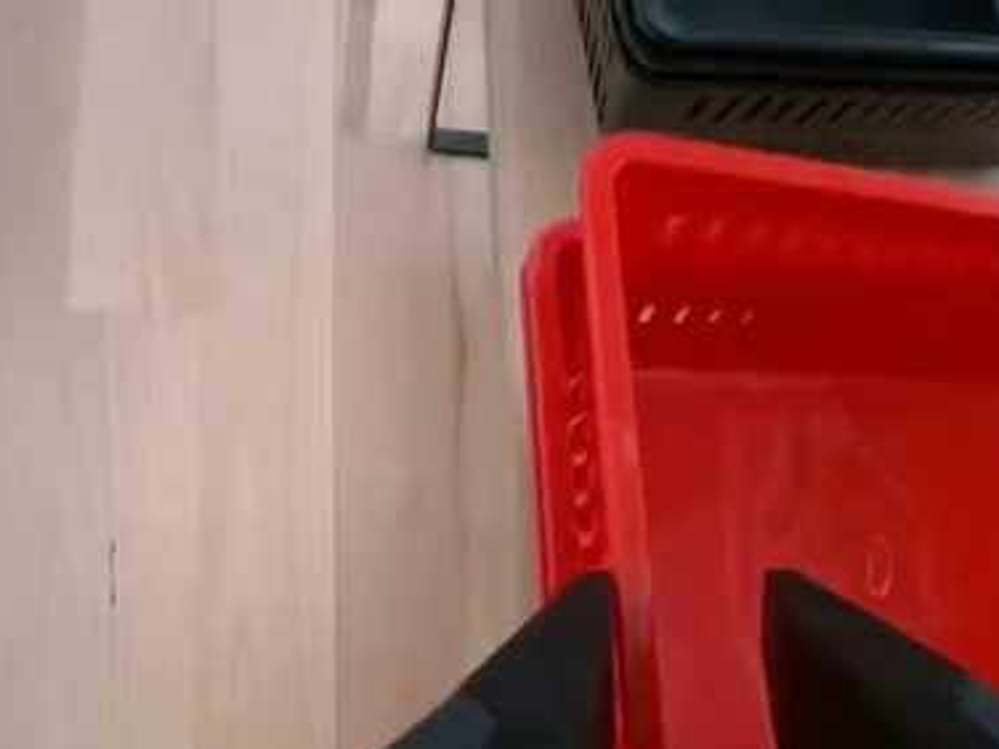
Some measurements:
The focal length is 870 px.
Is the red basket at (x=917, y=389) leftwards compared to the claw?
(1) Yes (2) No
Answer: 2
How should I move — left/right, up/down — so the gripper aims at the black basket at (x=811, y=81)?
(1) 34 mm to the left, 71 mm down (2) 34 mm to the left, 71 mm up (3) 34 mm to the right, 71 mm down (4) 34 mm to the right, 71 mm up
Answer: 4
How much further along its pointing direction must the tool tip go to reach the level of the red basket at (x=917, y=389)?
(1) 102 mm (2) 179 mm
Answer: 1
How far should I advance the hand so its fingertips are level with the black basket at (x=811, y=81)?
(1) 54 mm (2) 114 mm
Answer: 2
